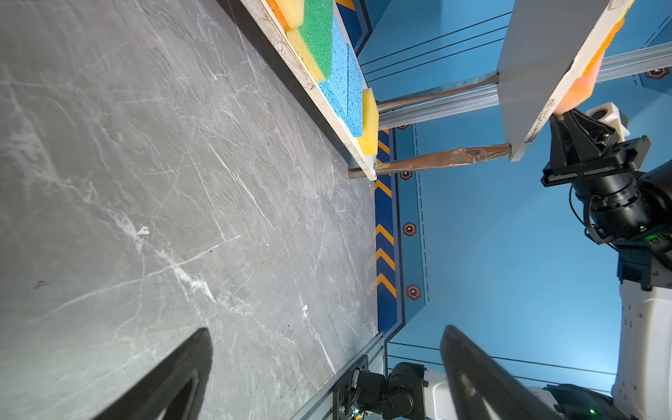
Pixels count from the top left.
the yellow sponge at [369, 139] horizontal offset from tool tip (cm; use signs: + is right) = +9
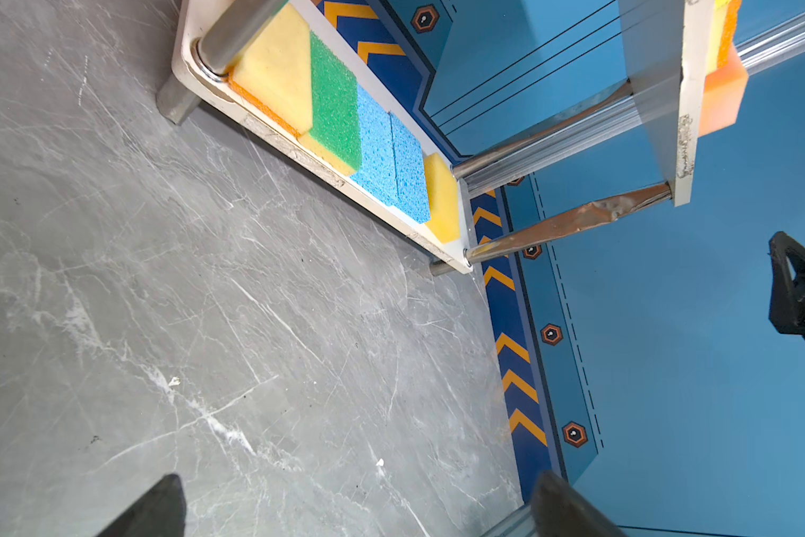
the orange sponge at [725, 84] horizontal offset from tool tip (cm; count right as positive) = +30
